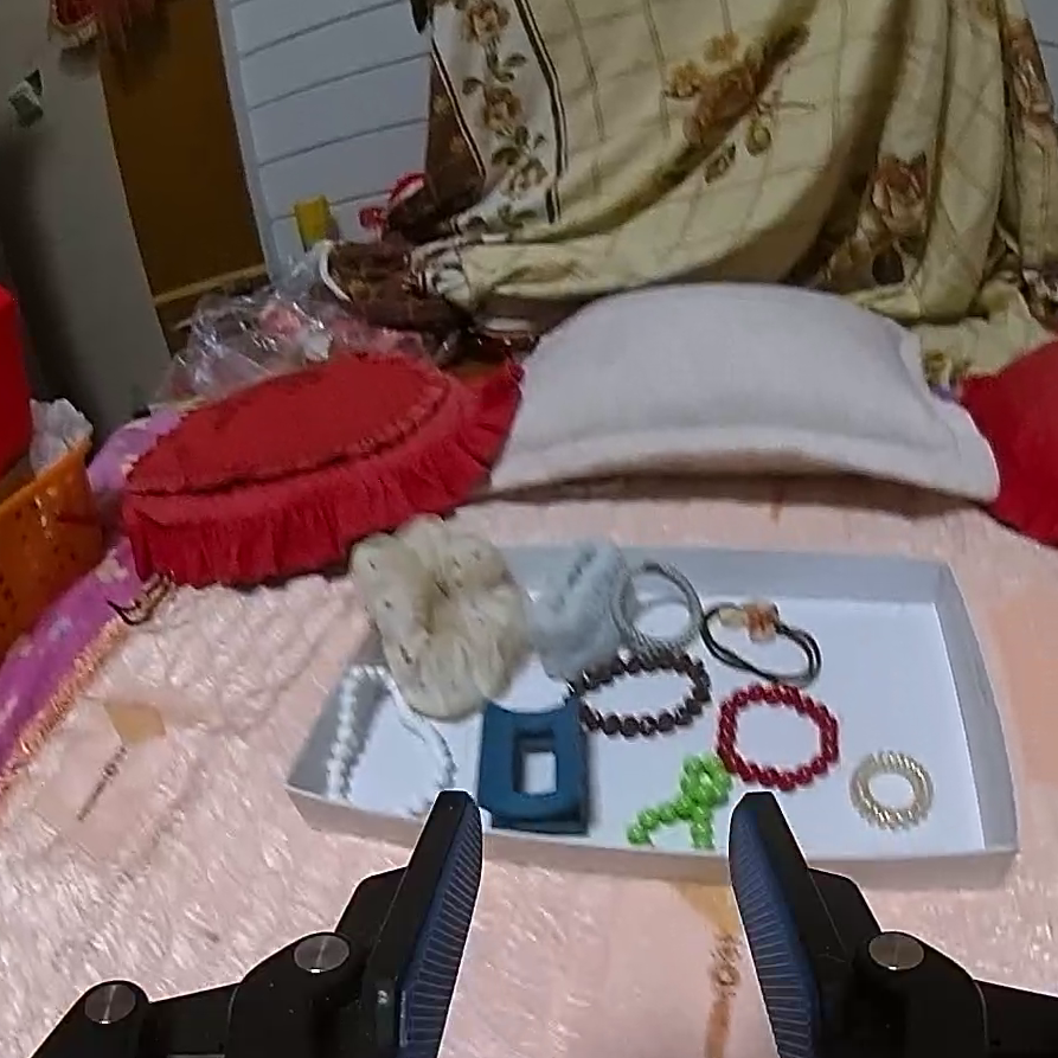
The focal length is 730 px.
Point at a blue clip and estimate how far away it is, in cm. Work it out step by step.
Position in the image: (511, 736)
Edge pixels: (479, 765), (585, 765)
Size in pixels = 585 − 479 = 106 px
Actual size ≈ 4.9 cm
Depth = focal length × actual size ÷ size in pixels = 730 × 4.9 ÷ 106 = 33.7 cm
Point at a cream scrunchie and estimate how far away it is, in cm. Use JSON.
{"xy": [444, 602], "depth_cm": 41.5}
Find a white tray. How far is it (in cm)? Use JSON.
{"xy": [905, 683], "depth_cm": 37.6}
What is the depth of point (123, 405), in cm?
146.8
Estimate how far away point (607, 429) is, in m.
0.53
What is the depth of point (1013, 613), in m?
0.40
